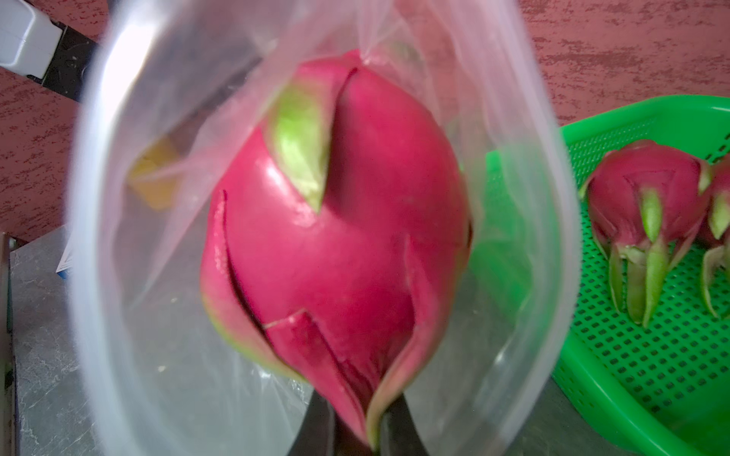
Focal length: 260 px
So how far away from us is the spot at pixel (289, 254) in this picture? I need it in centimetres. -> roughly 6.3 centimetres
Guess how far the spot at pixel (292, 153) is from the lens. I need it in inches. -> roughly 2.4 inches
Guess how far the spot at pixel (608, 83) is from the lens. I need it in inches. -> roughly 14.2 inches
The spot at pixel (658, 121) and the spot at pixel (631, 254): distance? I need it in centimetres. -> roughly 19.2 centimetres
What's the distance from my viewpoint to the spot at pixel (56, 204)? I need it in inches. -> roughly 19.9 inches
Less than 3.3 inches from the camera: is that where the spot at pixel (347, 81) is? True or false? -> true
